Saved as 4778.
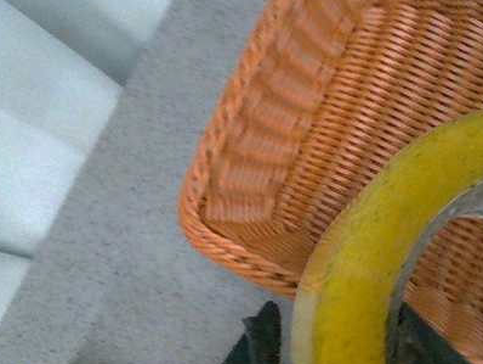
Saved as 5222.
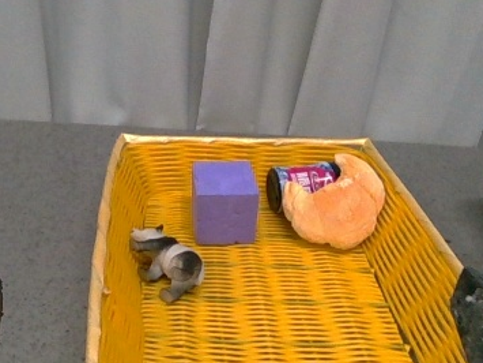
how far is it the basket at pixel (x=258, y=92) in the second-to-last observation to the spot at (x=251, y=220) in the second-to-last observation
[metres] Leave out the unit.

0.079

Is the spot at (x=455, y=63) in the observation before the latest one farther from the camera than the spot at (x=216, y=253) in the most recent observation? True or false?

False

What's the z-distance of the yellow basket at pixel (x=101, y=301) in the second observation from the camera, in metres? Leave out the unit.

0.363

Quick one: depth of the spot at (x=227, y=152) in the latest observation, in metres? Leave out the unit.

0.599

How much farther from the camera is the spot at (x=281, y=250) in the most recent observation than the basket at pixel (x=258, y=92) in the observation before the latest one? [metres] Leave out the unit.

0.231

